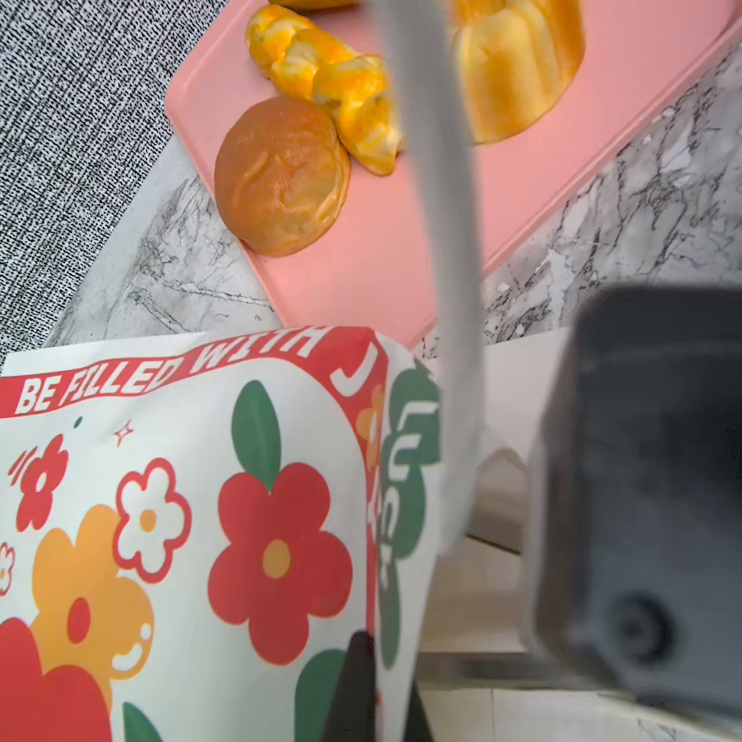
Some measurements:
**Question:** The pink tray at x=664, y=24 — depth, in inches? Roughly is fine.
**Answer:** Roughly 9 inches

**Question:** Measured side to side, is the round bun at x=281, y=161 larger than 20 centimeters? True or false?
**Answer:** False

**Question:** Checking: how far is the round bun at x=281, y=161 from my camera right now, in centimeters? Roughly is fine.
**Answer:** Roughly 27 centimeters

